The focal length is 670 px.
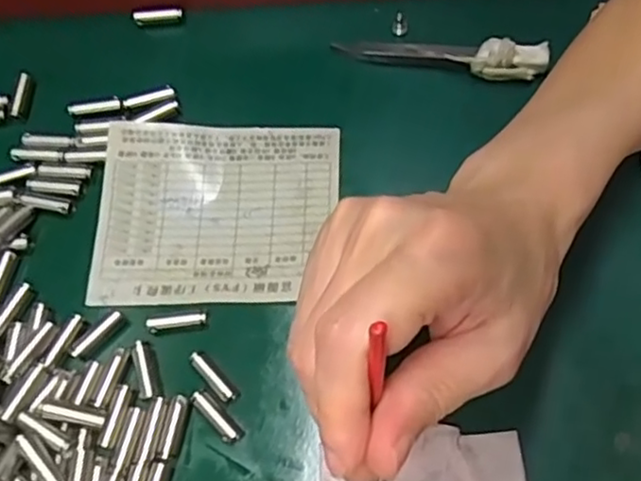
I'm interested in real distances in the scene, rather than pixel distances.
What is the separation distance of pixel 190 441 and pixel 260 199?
110mm

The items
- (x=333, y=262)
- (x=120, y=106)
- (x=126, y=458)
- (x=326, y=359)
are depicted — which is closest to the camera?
(x=326, y=359)

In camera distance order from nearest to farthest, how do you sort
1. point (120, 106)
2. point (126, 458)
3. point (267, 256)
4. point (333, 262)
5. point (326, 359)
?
point (326, 359)
point (333, 262)
point (126, 458)
point (267, 256)
point (120, 106)

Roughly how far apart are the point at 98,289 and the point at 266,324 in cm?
7.6

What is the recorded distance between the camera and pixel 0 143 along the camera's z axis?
33.8cm

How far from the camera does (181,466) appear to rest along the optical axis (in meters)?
0.274

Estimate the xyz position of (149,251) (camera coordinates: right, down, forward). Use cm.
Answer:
(-7.6, 0.5, 31.4)

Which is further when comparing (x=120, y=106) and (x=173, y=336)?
(x=120, y=106)

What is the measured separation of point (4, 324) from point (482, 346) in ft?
0.689

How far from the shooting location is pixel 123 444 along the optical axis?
27.5cm

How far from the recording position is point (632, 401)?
26.7 cm

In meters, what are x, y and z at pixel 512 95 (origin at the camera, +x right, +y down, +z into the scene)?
(0.098, -0.073, 0.331)

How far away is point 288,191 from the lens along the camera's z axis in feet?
1.042

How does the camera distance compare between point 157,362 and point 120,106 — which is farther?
point 120,106

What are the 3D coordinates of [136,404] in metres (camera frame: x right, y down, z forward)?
(-0.073, 0.067, 0.282)

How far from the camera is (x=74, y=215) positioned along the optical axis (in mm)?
324

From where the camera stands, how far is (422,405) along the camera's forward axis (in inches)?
6.96

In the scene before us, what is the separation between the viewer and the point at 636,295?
28.9 cm

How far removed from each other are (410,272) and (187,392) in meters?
0.148

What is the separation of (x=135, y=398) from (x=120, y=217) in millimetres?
85

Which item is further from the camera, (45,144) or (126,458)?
(45,144)

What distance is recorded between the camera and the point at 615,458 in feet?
0.839

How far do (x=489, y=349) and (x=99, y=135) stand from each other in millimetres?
226
